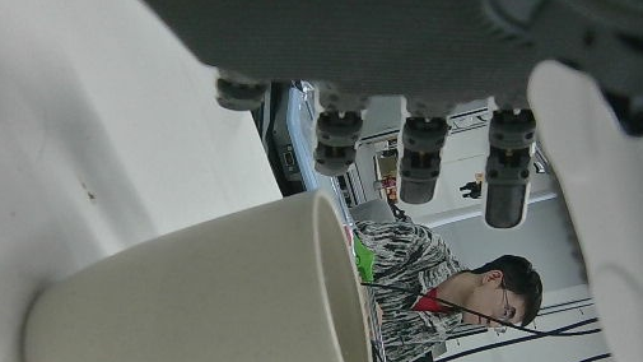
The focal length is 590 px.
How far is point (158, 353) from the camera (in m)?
0.176
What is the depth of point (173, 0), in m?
0.078
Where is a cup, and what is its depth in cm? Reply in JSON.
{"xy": [224, 324], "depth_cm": 17.0}
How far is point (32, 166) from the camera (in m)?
0.219
